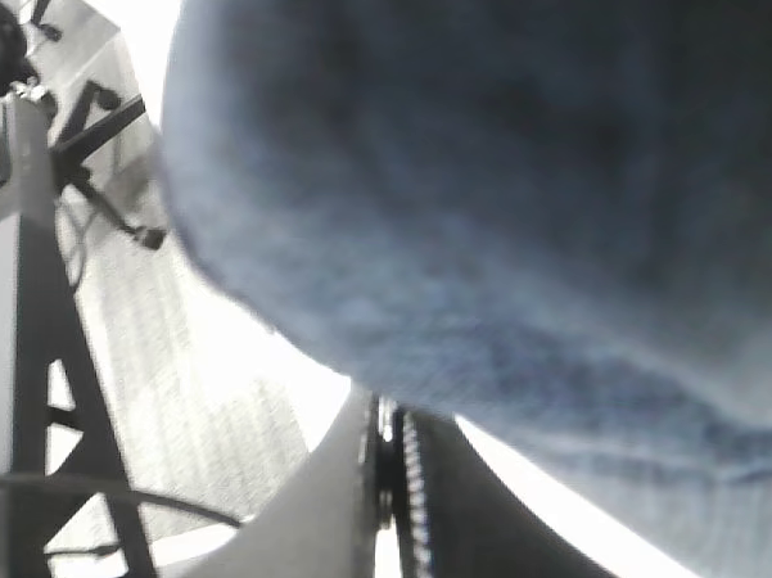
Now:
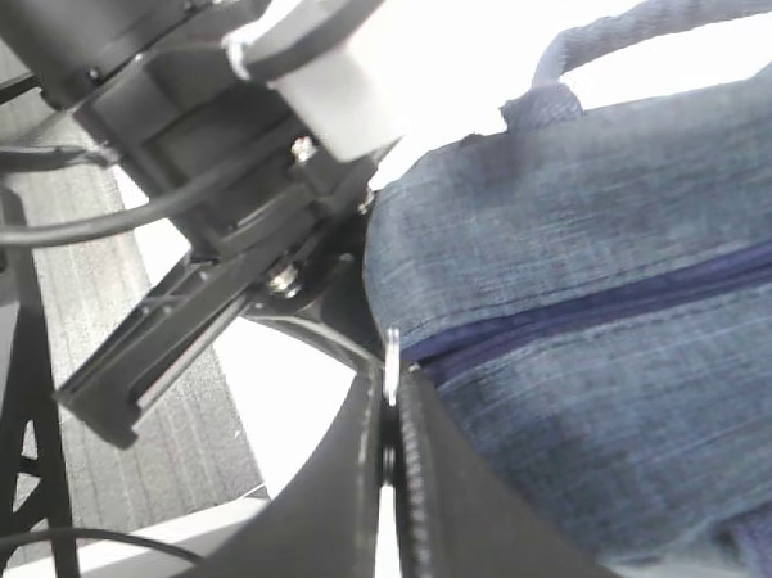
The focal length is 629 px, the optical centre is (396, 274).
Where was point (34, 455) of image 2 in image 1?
[70, 404]
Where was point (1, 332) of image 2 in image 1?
[5, 250]
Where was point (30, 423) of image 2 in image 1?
[57, 364]
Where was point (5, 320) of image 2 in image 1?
[8, 235]
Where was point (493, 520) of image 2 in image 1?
on the gripper
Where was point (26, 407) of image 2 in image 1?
[47, 343]
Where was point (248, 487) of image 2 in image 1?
hidden
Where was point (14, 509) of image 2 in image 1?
[51, 468]
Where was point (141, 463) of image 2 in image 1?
[282, 446]
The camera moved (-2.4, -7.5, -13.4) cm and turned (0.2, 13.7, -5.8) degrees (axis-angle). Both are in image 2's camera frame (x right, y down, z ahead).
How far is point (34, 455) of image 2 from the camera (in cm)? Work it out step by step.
Match in image 1: (70, 404)
Lens distortion: small
Corrected for the turn = (70, 404) rotated by (-0.2, -13.7, 5.8) degrees = (-168, 382)
Disparity in x = -168 - 34 = -202 px
Pixels from centre = -168 - 396 = -564 px
Depth = (focal length × move right - pixels from centre × move ahead) / disparity = (629 × (-2.4) - (-564) × (-13.4)) / (-202) = (-1509.6 - 7557.6) / (-202) = -9067.2 / (-202) = 44.9 cm
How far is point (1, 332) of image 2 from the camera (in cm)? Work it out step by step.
Match in image 1: (5, 250)
Lens distortion: small
Corrected for the turn = (5, 250) rotated by (-0.2, -13.7, 5.8) degrees = (-239, 191)
Disparity in x = -239 - 1 = -240 px
Pixels from centre = -239 - 396 = -635 px
Depth = (focal length × move right - pixels from centre × move ahead) / disparity = (629 × (-2.4) - (-635) × (-13.4)) / (-240) = (-1509.6 - 8509) / (-240) = -10018.6 / (-240) = 41.7 cm
